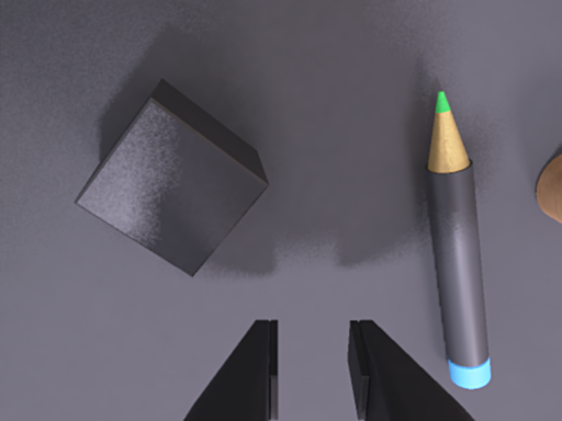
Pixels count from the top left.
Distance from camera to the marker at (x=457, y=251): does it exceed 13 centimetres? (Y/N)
Y
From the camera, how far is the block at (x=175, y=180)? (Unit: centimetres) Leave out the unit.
12.5
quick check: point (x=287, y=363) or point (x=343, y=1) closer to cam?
point (x=343, y=1)
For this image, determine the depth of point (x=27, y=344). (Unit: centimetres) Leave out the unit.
17.5
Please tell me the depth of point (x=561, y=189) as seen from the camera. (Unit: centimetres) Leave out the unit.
16.6
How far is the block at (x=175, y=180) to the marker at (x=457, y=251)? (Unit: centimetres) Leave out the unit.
9.4
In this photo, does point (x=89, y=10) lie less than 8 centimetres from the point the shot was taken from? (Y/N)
N
